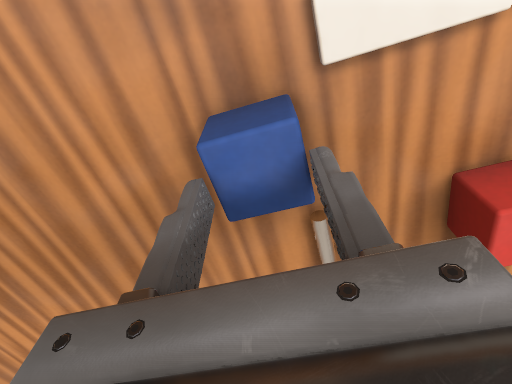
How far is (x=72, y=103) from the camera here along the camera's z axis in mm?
183

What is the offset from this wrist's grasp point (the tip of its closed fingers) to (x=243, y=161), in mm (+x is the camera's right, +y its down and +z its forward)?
(-8, -9, -2)

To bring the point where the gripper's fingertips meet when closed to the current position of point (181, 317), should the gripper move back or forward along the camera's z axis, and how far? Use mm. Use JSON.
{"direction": "back", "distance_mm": 88}

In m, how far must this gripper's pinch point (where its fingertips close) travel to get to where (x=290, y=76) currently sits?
0.070

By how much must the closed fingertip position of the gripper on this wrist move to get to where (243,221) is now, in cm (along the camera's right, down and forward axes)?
(-1.2, 3.2, 8.4)

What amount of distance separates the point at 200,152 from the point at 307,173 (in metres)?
0.060

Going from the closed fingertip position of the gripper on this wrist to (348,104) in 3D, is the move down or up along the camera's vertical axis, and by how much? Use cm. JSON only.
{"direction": "up", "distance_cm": 5.0}

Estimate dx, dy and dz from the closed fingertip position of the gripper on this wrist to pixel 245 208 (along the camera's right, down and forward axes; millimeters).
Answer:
(-8, 17, 16)

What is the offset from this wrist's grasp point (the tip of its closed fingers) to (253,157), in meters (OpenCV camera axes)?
(-0.003, -0.011, -0.003)

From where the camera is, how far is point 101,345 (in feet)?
0.218

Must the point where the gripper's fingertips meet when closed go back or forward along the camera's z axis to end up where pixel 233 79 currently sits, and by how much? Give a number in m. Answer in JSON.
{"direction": "forward", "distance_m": 0.020}

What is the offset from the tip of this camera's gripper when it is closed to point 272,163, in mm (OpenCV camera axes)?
(7, -8, -1)

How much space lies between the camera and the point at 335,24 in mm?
151

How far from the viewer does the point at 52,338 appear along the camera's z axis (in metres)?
0.072

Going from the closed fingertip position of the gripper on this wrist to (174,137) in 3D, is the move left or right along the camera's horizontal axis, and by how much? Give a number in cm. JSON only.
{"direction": "left", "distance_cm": 5.8}

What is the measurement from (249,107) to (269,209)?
0.065 meters

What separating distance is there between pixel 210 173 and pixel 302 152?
0.170ft

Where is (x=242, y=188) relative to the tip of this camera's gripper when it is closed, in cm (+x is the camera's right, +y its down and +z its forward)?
(-0.9, 0.5, 0.8)

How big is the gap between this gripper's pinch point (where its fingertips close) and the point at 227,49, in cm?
7.9

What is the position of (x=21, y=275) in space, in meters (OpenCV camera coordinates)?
(-0.231, 0.082, 0.276)
